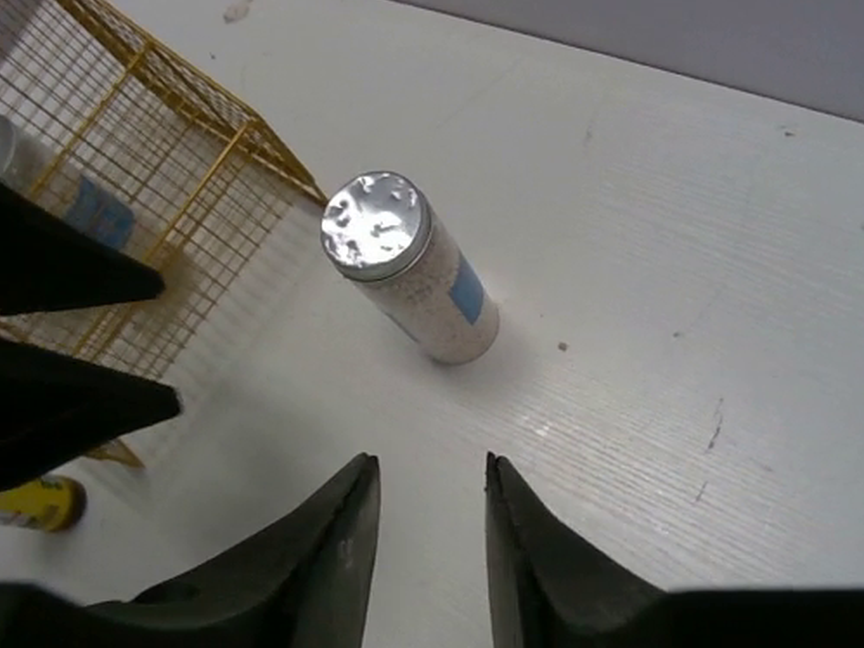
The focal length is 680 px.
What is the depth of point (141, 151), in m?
0.618
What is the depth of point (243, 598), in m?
0.072
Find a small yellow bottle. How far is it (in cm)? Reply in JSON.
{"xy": [51, 505], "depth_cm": 50.7}
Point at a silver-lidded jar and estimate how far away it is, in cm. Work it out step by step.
Pixel: (385, 238)
Opposite edges: (377, 305), (448, 234)
Size in pixels = sqrt((448 - 377)**2 + (305 - 234)**2) = 100 px
True size ~ 5.5 cm
Depth = focal length * true size / size in pixels = 680 * 5.5 / 100 = 37.4 cm
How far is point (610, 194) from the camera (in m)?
0.473
